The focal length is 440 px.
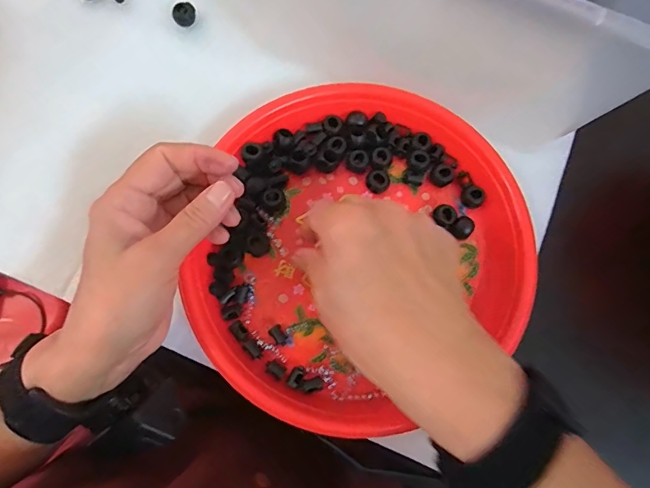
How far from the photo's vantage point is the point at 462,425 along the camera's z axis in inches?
6.75

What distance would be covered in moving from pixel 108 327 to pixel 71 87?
233 mm

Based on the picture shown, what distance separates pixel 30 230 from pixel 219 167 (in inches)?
6.91

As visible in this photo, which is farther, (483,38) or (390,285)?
(483,38)

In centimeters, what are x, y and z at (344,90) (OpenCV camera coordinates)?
(1.5, -11.6, 32.9)

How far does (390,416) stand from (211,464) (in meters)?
0.124

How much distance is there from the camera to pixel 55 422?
9.46 inches

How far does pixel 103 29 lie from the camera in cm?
36.2

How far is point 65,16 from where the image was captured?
0.360 metres

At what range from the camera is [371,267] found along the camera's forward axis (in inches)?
7.79

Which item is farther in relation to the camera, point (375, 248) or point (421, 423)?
point (375, 248)

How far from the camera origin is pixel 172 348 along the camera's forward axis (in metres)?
0.298

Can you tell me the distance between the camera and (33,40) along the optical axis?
357mm

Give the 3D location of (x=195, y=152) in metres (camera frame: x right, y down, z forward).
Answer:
(-0.074, -0.052, 0.251)

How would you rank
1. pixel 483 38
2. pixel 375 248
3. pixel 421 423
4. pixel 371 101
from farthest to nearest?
pixel 371 101, pixel 483 38, pixel 375 248, pixel 421 423

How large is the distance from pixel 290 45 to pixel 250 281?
19.1cm

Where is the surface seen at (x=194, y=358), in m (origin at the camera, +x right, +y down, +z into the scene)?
(-0.092, 0.080, 0.306)

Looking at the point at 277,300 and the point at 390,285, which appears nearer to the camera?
the point at 390,285

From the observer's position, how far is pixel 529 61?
27.2 centimetres

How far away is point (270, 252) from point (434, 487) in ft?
1.244

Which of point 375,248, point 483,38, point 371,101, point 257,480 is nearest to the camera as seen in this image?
point 375,248

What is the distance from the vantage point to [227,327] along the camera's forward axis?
29.9cm

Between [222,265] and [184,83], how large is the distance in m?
0.157
